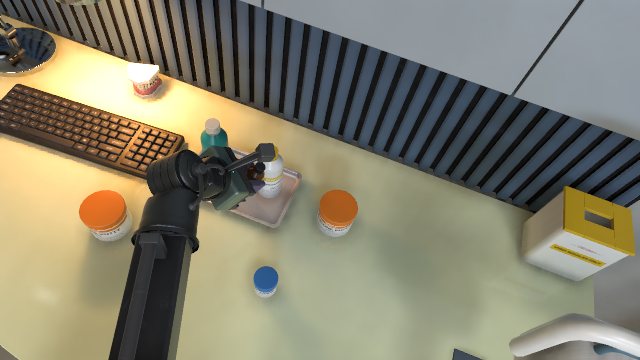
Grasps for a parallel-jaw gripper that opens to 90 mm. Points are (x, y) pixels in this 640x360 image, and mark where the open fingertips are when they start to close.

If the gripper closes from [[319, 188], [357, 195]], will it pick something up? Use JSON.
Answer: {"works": false, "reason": "slips"}

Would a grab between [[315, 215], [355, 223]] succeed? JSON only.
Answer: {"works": true}

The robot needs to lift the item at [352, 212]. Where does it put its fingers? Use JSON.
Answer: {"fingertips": [[316, 208], [356, 219]]}

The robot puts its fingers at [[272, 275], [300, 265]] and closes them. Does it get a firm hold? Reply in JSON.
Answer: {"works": false, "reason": "finger_hits_object"}

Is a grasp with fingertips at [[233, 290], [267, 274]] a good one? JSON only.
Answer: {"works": false, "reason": "finger_hits_object"}

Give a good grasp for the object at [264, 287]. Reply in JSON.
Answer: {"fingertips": [[248, 282], [282, 284]]}

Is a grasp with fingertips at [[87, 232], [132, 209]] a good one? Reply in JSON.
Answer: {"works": true}

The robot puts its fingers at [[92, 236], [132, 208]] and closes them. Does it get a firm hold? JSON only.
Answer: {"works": true}

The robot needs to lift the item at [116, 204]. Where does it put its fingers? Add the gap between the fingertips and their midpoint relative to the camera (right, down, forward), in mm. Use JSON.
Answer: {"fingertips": [[84, 227], [128, 204]], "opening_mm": 90, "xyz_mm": [-430, 72, 833]}

